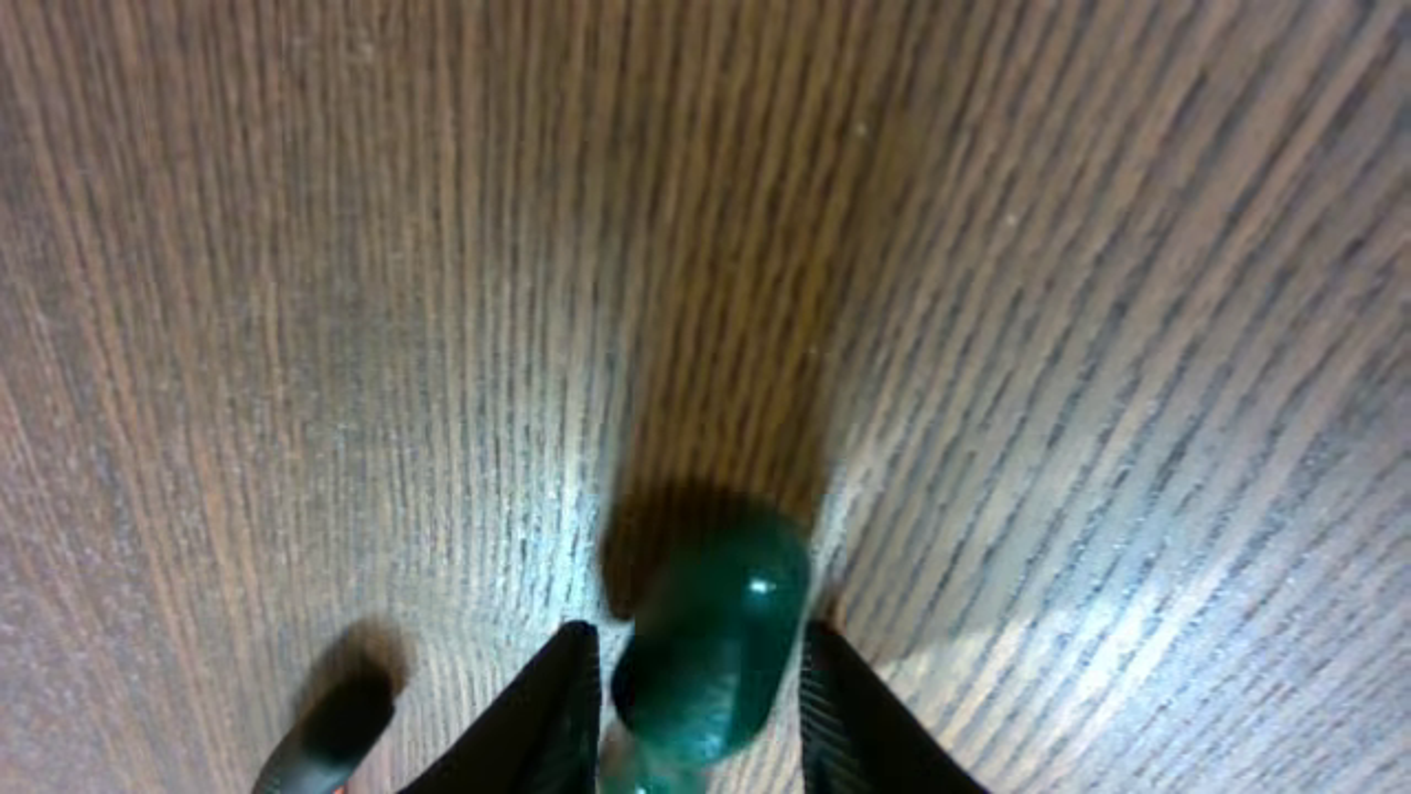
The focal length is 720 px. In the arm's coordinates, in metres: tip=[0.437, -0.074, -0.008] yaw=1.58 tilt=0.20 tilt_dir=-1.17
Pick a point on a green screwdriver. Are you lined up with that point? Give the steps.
Green screwdriver: at (711, 629)
Where the gripper would land: (697, 657)
Error right in the picture ~ 0.003 m
Error up in the picture ~ 0.011 m
Picture right, in the arm's axes = (cos(yaw), sin(yaw)) = (cos(1.58), sin(1.58)) = (-0.009, 1.000)
Picture up, in the arm's axes = (-sin(yaw), cos(yaw)) = (-1.000, -0.009)
Move = error right * picture right + error up * picture up = 0.003 * (-0.009, 1.000) + 0.011 * (-1.000, -0.009) = (-0.011, 0.003) m
Target = tip + move = (0.437, -0.074) + (-0.011, 0.003) = (0.426, -0.071) m
Distance to move = sqrt((-0.011)**2 + 0.003**2) = 0.011 m
Lined up (within 0.02 m)? 0.011 < 0.02, so yes
